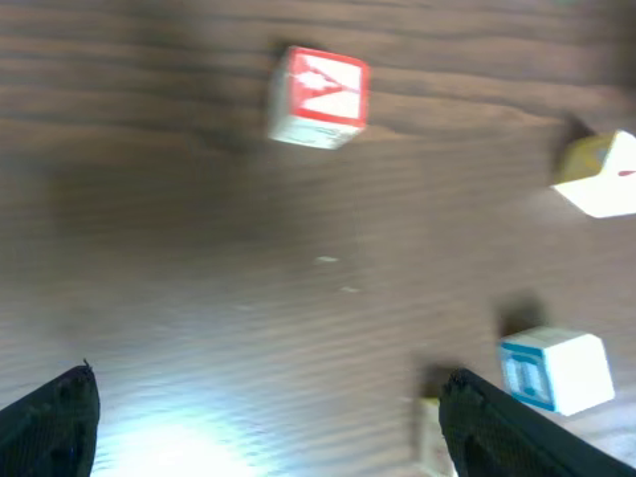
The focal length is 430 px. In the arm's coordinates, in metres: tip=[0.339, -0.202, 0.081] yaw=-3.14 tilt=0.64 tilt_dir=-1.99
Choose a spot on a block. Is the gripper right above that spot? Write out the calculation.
Block: at (557, 378)
Spot straight below the gripper: (205, 344)
Offset right in the picture: about 0.156 m
Offset up in the picture: about -0.016 m
Picture right, in the arm's axes = (cos(yaw), sin(yaw)) = (cos(-3.14), sin(-3.14)) = (-1.000, -0.002)
Picture up, in the arm's axes = (-sin(yaw), cos(yaw)) = (0.002, -1.000)
Move = offset right * picture right + offset up * picture up = 0.156 * (-1.000, -0.002) + (-0.016) * (0.002, -1.000) = (-0.156, 0.016) m
Goal = tip + move = (0.339, -0.202) + (-0.156, 0.016) = (0.183, -0.186) m
Distance to move = sqrt((-0.156)^2 + 0.016^2) = 0.157 m
Lined up (within 0.02 m)? 0.157 >= 0.02, so no
